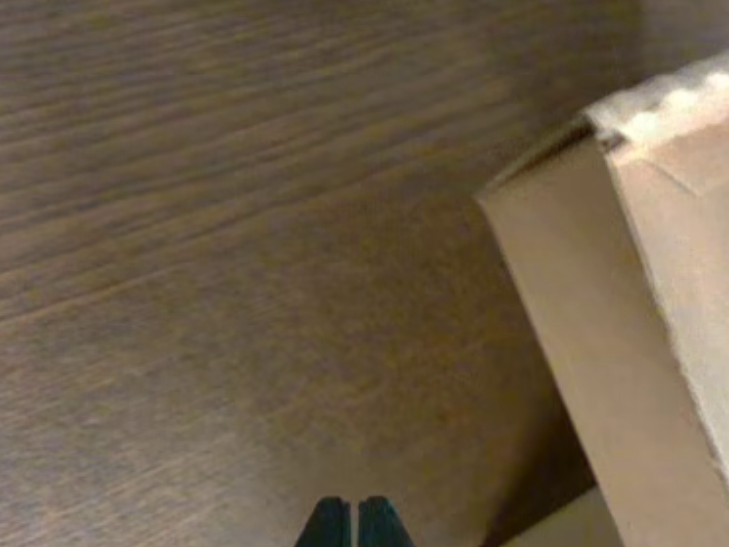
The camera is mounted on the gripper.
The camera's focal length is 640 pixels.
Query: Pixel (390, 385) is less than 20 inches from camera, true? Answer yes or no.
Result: yes
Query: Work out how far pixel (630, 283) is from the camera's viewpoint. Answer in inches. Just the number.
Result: 4.2
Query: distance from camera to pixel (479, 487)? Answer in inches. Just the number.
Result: 9.0
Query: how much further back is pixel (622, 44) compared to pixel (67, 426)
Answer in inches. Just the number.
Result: 2.8
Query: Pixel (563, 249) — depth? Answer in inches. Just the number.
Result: 4.7
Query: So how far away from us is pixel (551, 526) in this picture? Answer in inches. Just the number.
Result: 9.2
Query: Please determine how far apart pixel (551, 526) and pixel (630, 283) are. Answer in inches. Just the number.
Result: 6.3
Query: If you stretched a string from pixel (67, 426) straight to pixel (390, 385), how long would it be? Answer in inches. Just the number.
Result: 3.9
